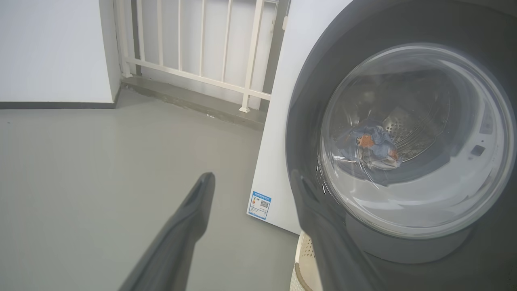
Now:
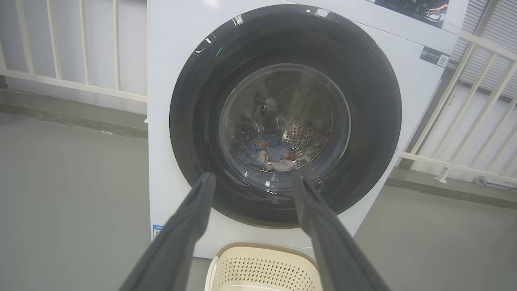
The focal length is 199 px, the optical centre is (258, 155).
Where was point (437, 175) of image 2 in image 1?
out of view
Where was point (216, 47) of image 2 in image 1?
[342, 42]
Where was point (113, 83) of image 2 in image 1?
[219, 75]
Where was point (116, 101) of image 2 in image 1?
[218, 91]
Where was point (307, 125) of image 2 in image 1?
[416, 120]
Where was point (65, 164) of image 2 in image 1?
[182, 137]
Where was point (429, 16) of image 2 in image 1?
out of view
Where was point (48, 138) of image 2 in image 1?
[169, 116]
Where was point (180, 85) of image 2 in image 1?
[304, 75]
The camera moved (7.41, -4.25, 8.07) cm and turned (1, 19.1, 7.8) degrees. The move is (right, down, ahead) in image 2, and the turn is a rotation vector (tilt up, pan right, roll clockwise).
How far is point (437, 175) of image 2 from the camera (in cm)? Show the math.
In image 1: out of view, so can't triangulate
Depth ≈ 145.3 cm
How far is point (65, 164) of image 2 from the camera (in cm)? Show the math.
In image 1: (182, 137)
Lens distortion: too large to triangulate
Depth ≈ 88.6 cm
